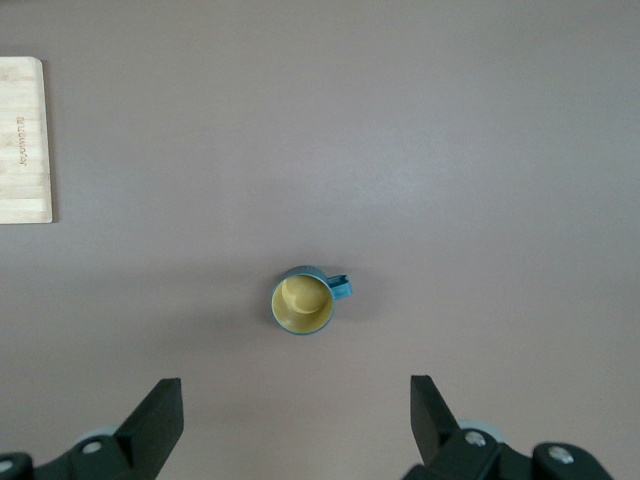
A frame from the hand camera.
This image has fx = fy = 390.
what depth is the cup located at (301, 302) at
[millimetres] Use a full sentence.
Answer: The camera sees the cup located at (301, 302) at a depth of 580 mm.
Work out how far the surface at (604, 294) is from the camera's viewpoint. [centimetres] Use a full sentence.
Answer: Seen from the camera, the surface at (604, 294) lies at a depth of 58.8 cm.
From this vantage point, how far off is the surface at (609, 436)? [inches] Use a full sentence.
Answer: The surface at (609, 436) has a depth from the camera of 23.7 in.
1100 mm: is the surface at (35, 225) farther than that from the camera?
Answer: No
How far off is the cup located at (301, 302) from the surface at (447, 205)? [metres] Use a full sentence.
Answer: From the surface at (447, 205) to the cup located at (301, 302) it is 0.263 m.
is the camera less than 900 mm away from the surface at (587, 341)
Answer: Yes
